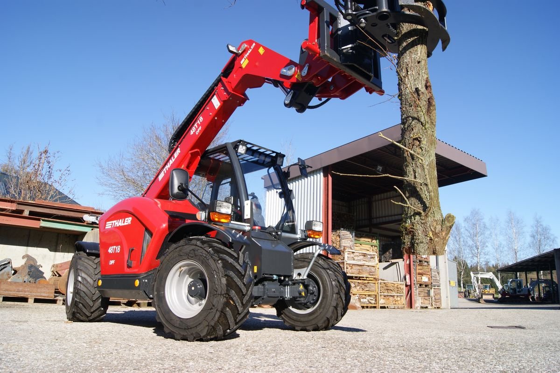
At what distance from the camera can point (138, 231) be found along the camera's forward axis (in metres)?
5.94

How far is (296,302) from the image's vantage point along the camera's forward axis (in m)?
5.67

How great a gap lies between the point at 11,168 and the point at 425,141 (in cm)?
2666

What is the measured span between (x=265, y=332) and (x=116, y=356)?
2.34 metres

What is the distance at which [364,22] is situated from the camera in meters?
5.03

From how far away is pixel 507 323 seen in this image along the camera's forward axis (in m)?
8.65

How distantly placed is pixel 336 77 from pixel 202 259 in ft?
10.6

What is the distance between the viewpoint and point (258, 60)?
6125 millimetres

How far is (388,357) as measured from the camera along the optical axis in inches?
140

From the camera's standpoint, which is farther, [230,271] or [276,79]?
[276,79]

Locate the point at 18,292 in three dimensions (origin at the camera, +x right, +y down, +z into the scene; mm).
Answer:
(-6811, 2764, 10945)

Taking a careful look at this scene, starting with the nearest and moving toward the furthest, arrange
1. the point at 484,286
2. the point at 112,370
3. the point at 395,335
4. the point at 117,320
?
1. the point at 112,370
2. the point at 395,335
3. the point at 117,320
4. the point at 484,286

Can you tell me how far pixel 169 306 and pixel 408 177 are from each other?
30.2 ft

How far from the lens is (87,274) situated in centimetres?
648

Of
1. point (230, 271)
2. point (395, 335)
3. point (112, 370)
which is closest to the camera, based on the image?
point (112, 370)

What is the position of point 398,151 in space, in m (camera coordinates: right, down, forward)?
(5.30, -1.56, 18.73)

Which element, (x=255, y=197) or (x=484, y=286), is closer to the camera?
(x=255, y=197)

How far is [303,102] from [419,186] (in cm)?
700

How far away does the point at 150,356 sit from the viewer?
11.1 feet

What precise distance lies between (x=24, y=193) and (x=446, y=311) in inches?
963

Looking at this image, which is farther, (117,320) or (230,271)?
(117,320)

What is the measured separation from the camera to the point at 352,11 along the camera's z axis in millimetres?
5055

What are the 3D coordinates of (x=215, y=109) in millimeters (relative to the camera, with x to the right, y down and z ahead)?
(-978, -1159, 6352)
